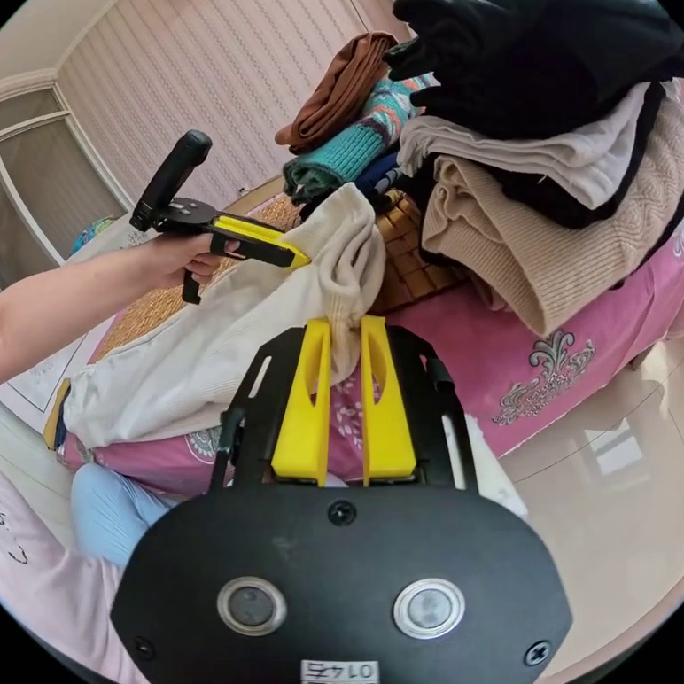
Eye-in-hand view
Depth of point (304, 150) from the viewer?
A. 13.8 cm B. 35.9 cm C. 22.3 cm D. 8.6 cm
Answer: B.
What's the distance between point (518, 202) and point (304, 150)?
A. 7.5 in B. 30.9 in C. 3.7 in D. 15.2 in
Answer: D.
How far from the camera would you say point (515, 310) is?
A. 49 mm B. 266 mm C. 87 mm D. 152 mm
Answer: D.
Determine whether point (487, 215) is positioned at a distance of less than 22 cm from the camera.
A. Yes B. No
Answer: A.
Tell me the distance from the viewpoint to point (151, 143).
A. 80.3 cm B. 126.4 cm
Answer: B.
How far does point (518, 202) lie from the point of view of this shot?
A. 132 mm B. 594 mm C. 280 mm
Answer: A.
